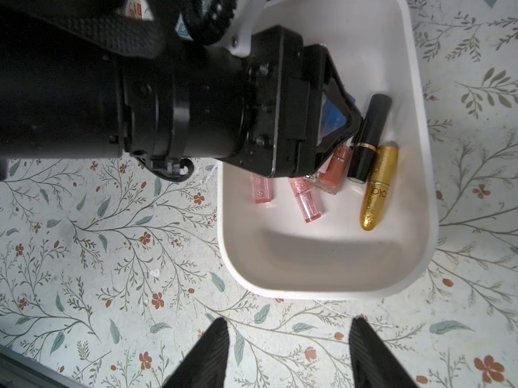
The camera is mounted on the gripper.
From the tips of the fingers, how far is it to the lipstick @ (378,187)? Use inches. Estimated at 6.1 inches.
